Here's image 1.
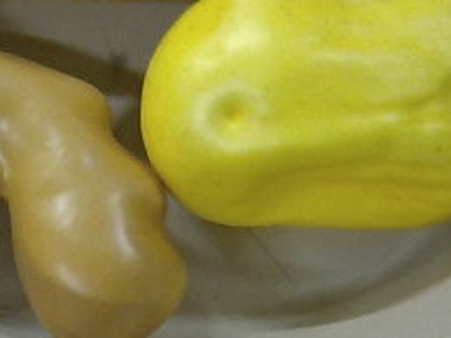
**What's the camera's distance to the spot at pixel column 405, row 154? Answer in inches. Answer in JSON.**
{"value_in": 7}

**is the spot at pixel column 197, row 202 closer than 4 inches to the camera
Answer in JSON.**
{"value": false}

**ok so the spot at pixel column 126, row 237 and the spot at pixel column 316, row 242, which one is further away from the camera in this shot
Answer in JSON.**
{"value": "spot at pixel column 316, row 242"}

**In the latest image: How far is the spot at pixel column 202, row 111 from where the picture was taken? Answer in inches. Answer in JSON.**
{"value_in": 7}

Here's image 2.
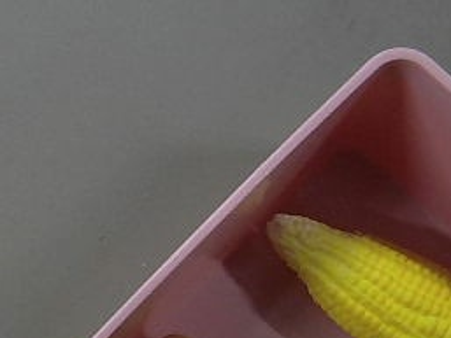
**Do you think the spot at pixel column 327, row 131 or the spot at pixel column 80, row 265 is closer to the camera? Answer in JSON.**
{"value": "spot at pixel column 327, row 131"}

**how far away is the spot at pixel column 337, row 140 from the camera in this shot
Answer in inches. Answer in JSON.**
{"value_in": 14}

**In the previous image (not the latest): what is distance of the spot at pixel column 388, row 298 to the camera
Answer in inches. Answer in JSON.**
{"value_in": 8}

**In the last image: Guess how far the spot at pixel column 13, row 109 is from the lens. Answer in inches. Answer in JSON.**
{"value_in": 15}

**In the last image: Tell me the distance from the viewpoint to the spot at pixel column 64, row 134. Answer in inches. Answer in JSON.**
{"value_in": 15}

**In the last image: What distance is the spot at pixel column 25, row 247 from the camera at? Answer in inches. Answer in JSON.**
{"value_in": 15}

